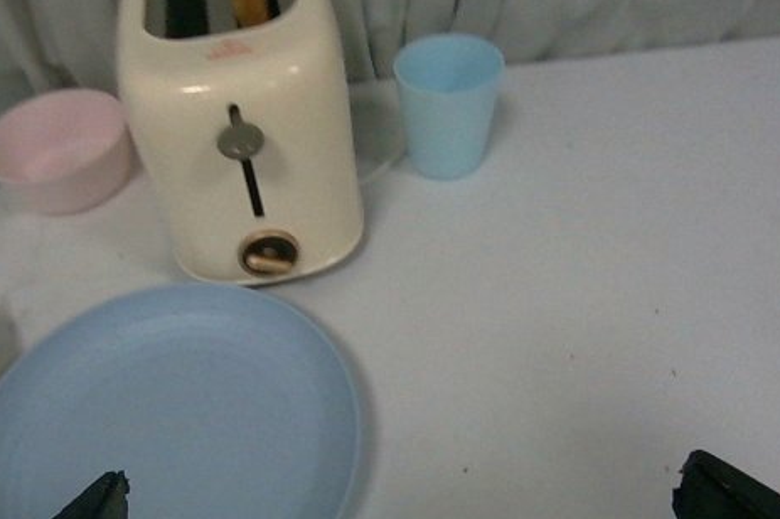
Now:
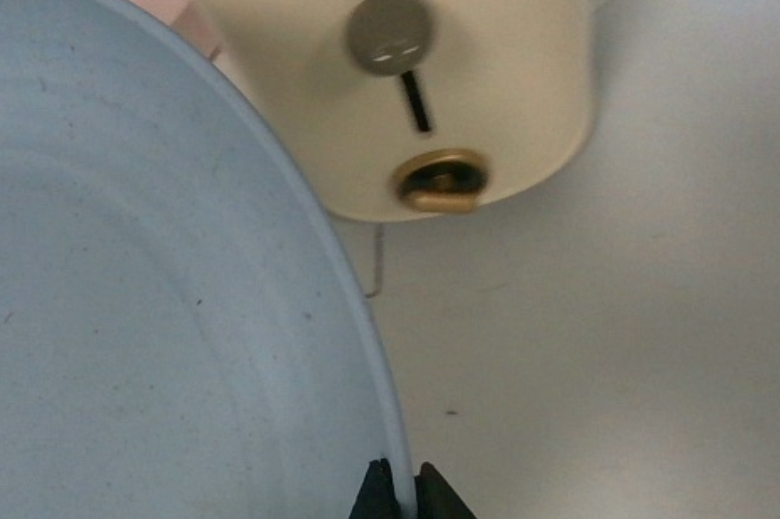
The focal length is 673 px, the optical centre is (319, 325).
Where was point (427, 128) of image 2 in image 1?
[260, 214]
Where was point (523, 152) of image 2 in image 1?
[319, 240]
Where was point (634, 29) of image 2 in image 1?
[390, 194]
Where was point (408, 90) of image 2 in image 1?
[249, 187]
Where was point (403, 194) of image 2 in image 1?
[244, 258]
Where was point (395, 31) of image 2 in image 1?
[243, 138]
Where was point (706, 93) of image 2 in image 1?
[430, 227]
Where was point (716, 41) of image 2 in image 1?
[435, 202]
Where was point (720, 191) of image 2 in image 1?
[438, 277]
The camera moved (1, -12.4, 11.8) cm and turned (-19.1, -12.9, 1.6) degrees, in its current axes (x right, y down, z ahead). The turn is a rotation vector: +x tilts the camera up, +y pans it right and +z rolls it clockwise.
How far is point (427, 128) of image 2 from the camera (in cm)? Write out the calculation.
In image 1: (260, 214)
Lens distortion: small
Corrected for the turn = (260, 214) rotated by (19.1, 12.9, -1.6) degrees = (409, -42)
Disparity in y = -42 − 128 = -170 px
Pixels from centre = -42 − 325 = -367 px
Depth = (focal length × move down − pixels from centre × move ahead) ÷ disparity = (673 × (-12.4) − (-367) × 11.8) ÷ (-170) = (-8345.2 − (-4330.6)) ÷ (-170) = -4014.6 ÷ (-170) = 23.6 cm
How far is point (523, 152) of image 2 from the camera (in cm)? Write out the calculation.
In image 1: (319, 240)
Lens distortion: small
Corrected for the turn = (319, 240) rotated by (19.1, 12.9, -1.6) degrees = (477, -17)
Disparity in y = -17 − 152 = -169 px
Pixels from centre = -17 − 325 = -342 px
Depth = (focal length × move down − pixels from centre × move ahead) ÷ disparity = (673 × (-12.4) − (-342) × 11.8) ÷ (-169) = (-8345.2 − (-4035.6)) ÷ (-169) = -4309.6 ÷ (-169) = 25.5 cm
